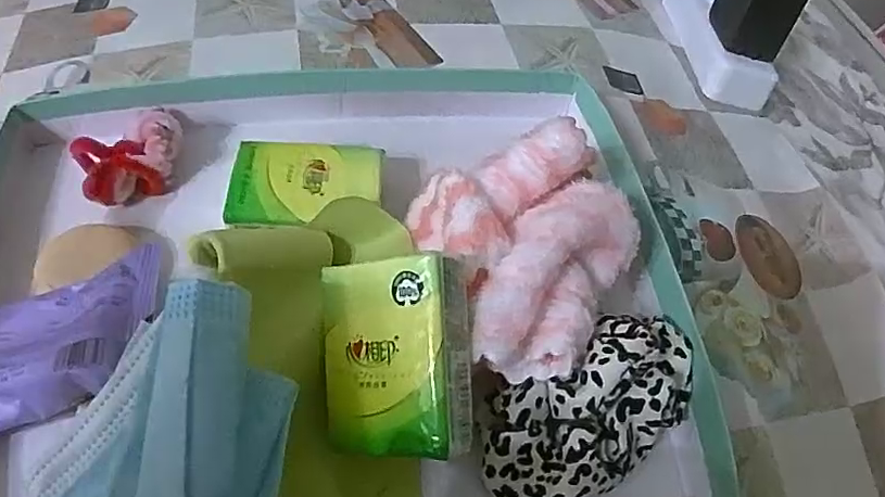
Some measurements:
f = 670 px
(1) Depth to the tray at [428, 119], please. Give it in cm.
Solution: 32.7 centimeters
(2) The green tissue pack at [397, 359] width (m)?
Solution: 0.048 meters
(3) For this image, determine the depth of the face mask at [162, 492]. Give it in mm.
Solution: 165 millimeters
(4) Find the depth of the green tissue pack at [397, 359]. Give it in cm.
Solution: 20.7 centimeters
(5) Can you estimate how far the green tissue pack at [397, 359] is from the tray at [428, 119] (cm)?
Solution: 17.0 centimeters
